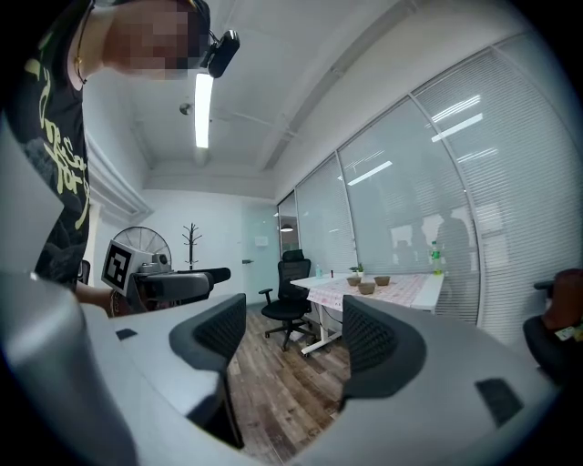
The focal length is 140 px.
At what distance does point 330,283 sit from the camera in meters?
1.11

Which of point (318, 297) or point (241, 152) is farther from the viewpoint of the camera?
point (241, 152)

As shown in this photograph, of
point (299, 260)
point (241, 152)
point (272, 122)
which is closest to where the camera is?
point (299, 260)

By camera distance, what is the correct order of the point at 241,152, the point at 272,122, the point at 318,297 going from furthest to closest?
the point at 241,152 > the point at 272,122 > the point at 318,297

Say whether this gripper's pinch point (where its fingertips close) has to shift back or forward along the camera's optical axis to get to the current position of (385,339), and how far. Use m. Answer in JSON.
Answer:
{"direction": "back", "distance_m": 0.059}

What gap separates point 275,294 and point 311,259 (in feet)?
4.28

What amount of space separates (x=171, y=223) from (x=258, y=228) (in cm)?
180.5

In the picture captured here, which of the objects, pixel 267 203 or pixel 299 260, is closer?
pixel 299 260

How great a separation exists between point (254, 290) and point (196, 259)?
1.29m

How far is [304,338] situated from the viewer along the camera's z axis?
1.48 metres

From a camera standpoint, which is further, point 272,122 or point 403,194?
point 272,122

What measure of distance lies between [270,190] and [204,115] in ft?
7.50

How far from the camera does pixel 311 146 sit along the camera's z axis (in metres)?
2.14

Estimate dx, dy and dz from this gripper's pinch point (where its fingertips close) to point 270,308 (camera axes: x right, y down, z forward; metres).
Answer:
(-0.266, 0.894, 1.432)

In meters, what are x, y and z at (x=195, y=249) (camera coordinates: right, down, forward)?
(-1.843, 0.364, 2.284)

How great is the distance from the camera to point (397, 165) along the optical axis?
1.00m

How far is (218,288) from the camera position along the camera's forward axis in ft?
7.53

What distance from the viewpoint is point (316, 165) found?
198.1 cm

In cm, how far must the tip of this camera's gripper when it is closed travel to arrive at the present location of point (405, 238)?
129.4

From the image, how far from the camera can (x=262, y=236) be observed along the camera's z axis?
3019 millimetres

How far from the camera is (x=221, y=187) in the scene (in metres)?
2.87

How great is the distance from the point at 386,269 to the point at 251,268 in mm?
2381

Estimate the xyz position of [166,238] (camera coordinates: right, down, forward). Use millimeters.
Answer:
(-2395, 138, 2067)

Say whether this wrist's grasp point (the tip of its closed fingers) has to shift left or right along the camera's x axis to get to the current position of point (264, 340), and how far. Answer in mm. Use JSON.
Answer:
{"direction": "left", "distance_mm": 346}

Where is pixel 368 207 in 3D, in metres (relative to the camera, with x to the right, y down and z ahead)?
(0.781, -0.234, 1.297)

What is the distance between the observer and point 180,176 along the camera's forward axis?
97.46 inches

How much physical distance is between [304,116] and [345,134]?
4.239 ft
